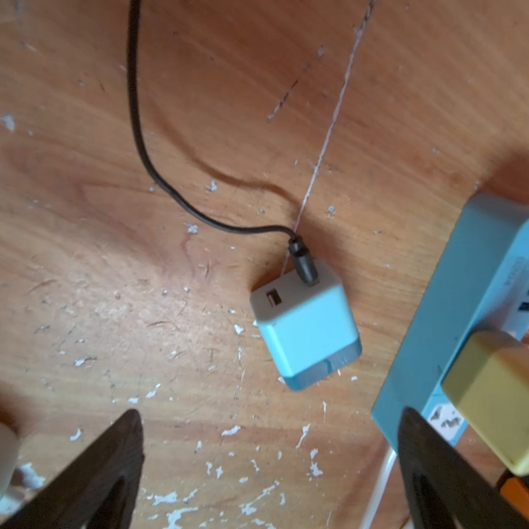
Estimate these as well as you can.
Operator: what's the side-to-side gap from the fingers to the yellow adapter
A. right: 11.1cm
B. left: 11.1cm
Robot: A
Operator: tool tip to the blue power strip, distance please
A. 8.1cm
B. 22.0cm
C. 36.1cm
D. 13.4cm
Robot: D
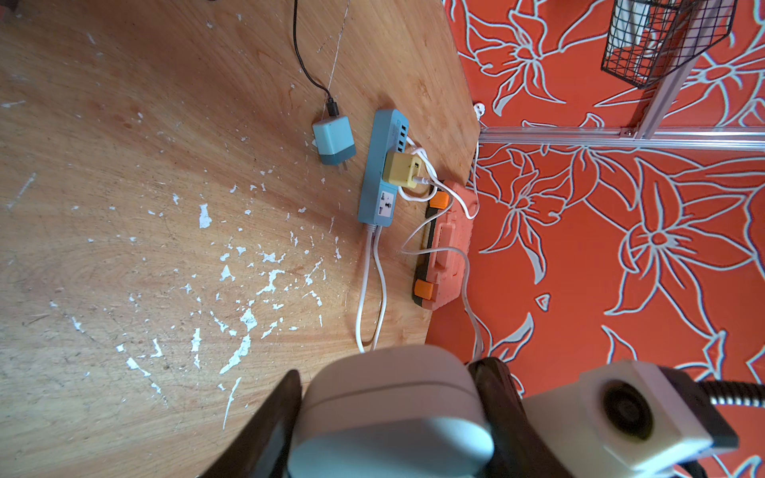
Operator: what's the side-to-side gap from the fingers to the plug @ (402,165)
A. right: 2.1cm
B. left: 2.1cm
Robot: A
